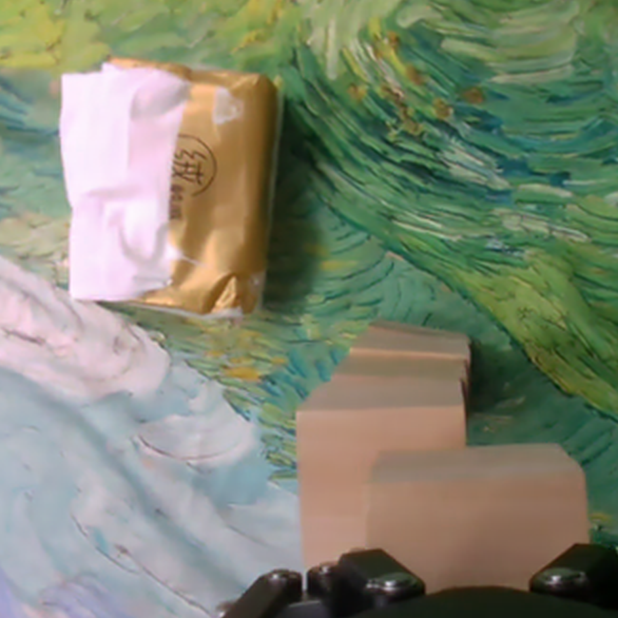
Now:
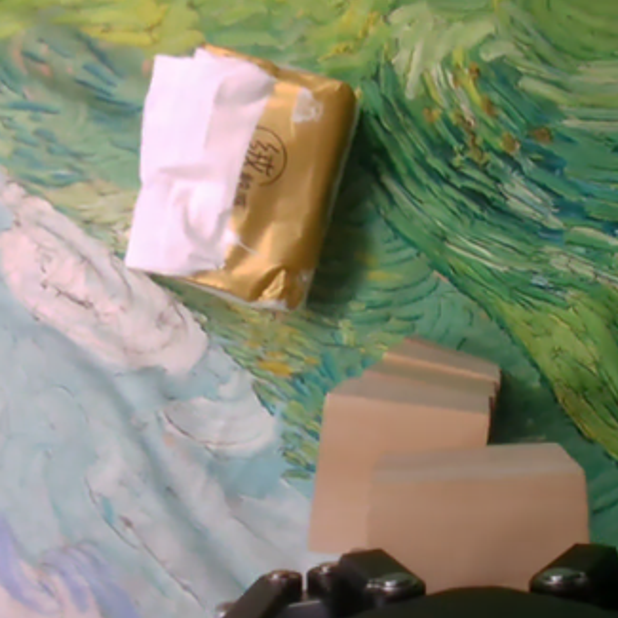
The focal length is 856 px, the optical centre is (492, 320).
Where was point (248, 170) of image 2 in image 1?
[177, 181]
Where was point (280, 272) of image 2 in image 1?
[230, 280]
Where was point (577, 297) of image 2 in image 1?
[534, 255]
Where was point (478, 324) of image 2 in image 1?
[440, 297]
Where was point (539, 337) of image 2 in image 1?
[503, 301]
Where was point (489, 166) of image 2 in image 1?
[425, 136]
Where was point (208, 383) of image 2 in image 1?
[177, 399]
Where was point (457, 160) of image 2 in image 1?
[392, 135]
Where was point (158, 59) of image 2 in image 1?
[65, 79]
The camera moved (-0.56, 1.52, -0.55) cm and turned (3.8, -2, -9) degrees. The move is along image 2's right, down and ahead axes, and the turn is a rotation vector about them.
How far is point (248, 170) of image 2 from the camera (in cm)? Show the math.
In image 1: (177, 181)
Lens distortion: small
Corrected for the turn = (177, 181) rotated by (-3.8, 2, 9) degrees = (234, 196)
Shift in y = 196 - 170 = 26 px
Pixels from centre = 196 - 320 = -124 px
Depth = (focal length * move down - pixels from centre * move ahead) / shift = (856 * 1.52 - (-124) * (-0.55)) / 26 = (1301.12 - 68.2) / 26 = 1232.92 / 26 = 47.4 cm
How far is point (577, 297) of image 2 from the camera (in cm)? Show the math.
In image 1: (534, 255)
Lens distortion: small
Corrected for the turn = (534, 255) rotated by (-3.8, 2, 9) degrees = (569, 321)
Shift in y = 321 - 297 = 24 px
Pixels from centre = 321 - 320 = 1 px
Depth = (focal length * move down - pixels from centre * move ahead) / shift = (856 * 1.52 - 1 * (-0.55)) / 24 = (1301.12 - (-0.55)) / 24 = 1301.67 / 24 = 54.2 cm
